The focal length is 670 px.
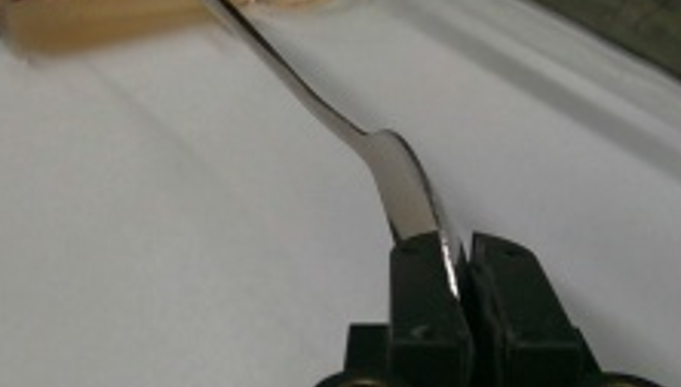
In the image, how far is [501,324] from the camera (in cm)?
7.8

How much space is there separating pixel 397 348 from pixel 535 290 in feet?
0.073

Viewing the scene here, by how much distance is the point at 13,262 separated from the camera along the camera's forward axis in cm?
19.5

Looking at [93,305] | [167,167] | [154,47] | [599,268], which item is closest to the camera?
[599,268]

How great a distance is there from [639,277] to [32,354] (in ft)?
0.516

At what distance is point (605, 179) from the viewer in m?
0.176

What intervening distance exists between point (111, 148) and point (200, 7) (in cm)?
6.0

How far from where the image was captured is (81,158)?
0.699 ft

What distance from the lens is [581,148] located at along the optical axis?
18.3 cm

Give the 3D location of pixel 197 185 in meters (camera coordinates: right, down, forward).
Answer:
(-0.041, -0.002, 0.199)

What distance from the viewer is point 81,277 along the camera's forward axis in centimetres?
18.8

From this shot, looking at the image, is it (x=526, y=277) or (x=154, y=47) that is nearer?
(x=526, y=277)

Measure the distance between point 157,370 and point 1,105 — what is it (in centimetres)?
11.8

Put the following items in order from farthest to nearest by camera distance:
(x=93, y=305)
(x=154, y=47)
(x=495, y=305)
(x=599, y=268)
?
(x=154, y=47) → (x=93, y=305) → (x=599, y=268) → (x=495, y=305)

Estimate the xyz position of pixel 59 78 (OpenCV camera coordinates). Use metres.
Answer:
(-0.094, -0.038, 0.236)

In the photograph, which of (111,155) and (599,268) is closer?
(599,268)

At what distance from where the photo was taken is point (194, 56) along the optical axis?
0.755 ft

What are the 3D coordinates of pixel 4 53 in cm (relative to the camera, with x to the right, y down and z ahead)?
(-11.8, -4.9, 24.7)

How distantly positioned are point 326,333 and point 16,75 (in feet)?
0.495

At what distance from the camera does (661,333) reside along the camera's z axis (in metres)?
0.150

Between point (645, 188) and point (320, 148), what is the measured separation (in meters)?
0.092

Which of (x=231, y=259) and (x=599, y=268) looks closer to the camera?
(x=599, y=268)

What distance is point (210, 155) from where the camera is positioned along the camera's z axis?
0.205 metres
